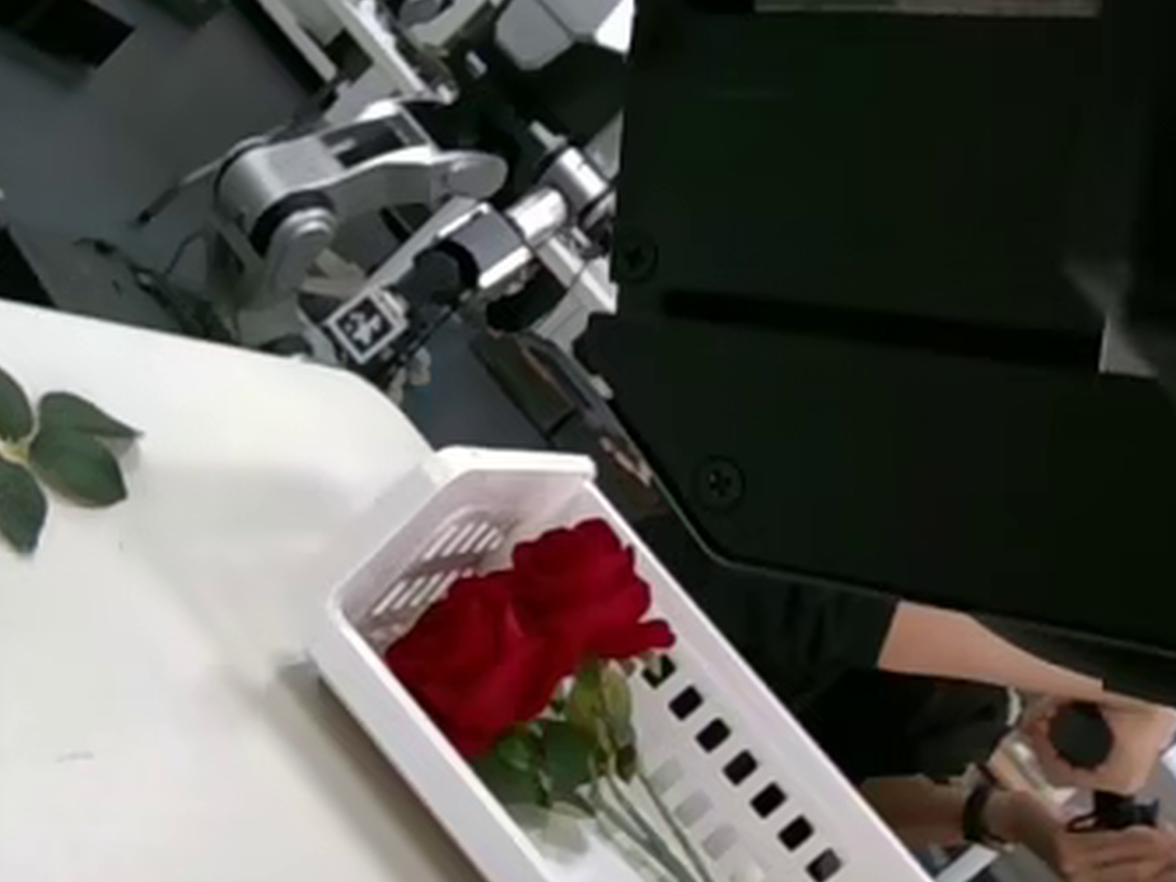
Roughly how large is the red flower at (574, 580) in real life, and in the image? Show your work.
Real size ≈ 7.2 cm
Edge pixels: (551, 534), (614, 659)
Size in pixels = √((614 − 551)² + (659 − 534)²) = 140 px
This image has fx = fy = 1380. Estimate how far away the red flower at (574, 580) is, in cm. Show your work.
Distance from the camera = focal length × real size / size in pixels = 1380 × 7.2 / 140 = 71.0 cm
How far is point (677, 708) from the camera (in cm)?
82.3
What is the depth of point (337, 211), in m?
2.16
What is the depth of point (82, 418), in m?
0.62
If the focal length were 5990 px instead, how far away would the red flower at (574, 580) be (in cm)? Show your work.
Distance from the camera = focal length × real size / size in pixels = 5990 × 7.2 / 140 = 308.1 cm
